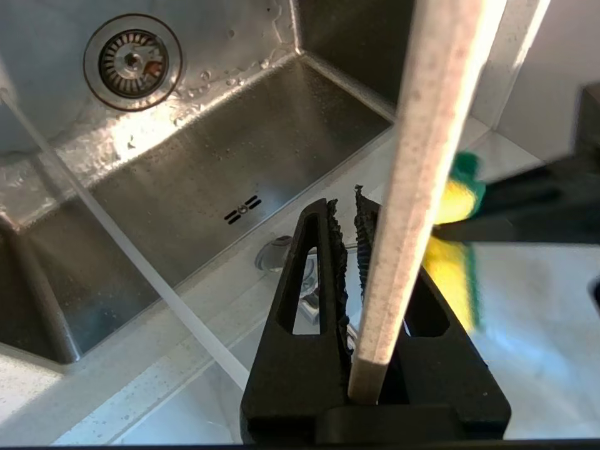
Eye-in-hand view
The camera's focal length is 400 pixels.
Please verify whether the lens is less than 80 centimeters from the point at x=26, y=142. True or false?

true

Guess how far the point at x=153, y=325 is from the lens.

around 45.5 centimeters

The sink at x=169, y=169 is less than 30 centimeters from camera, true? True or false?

false

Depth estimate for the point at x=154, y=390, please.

around 48.4 centimeters

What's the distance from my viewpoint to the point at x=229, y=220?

around 50.0 centimeters

